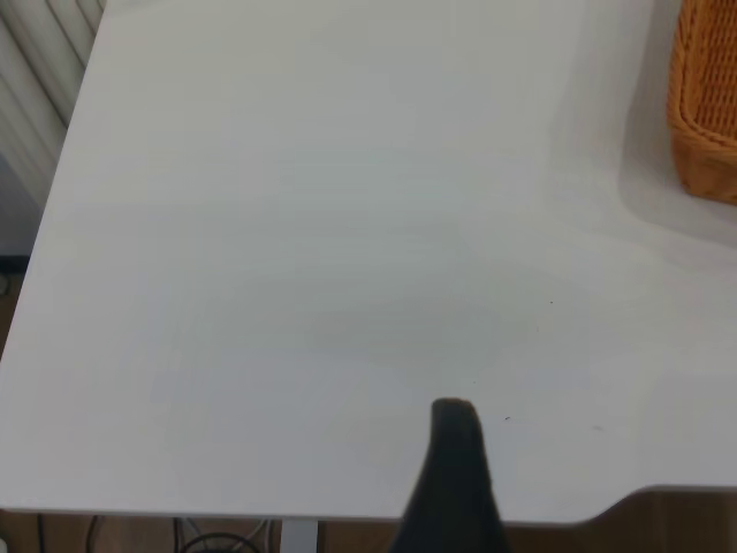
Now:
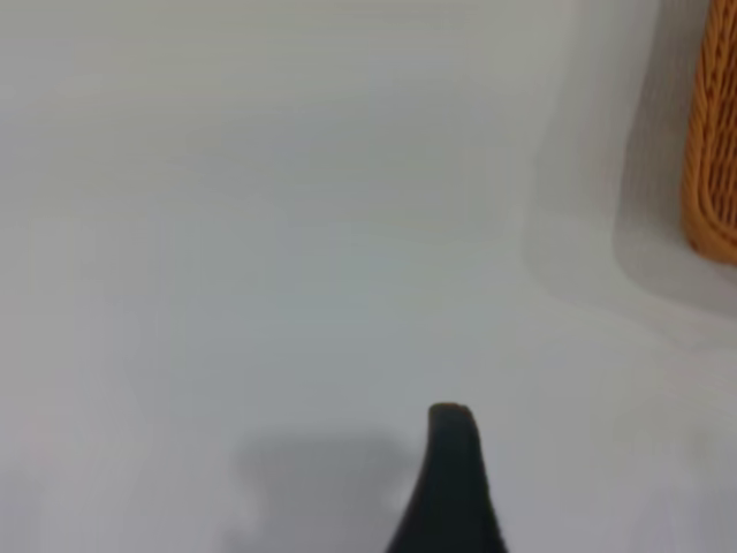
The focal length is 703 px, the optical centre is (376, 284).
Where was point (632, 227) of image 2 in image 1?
[633, 177]
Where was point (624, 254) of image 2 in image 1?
[627, 195]
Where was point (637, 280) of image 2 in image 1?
[639, 213]
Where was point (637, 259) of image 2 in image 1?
[638, 199]
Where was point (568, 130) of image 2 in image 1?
[578, 112]
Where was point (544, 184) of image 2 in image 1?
[560, 148]
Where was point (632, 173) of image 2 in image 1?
[632, 140]
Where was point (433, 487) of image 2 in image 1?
on the gripper
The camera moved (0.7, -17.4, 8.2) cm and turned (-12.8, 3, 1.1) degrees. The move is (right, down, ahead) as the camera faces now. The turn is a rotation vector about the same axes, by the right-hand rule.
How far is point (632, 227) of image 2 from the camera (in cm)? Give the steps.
In image 1: (633, 177)
Lens distortion: small
Without the rotation = (633, 177) rotated by (12.8, -3, -1.1) degrees = (603, 6)
Parallax in y = 6 - 227 = -221 px
Pixels from centre = 6 - 284 = -278 px
Depth = (focal length × move down - pixels from centre × move ahead) / parallax = (703 × (-17.4) - (-278) × 8.2) / (-221) = (-12232.2 - (-2279.6)) / (-221) = -9952.6 / (-221) = 45.0 cm
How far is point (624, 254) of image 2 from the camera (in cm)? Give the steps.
In image 1: (627, 195)
Lens distortion: small
Without the rotation = (627, 195) rotated by (12.8, -3, -1.1) degrees = (595, 26)
Parallax in y = 26 - 254 = -228 px
Pixels from centre = 26 - 284 = -258 px
Depth = (focal length × move down - pixels from centre × move ahead) / parallax = (703 × (-17.4) - (-258) × 8.2) / (-228) = (-12232.2 - (-2115.6)) / (-228) = -10116.6 / (-228) = 44.4 cm
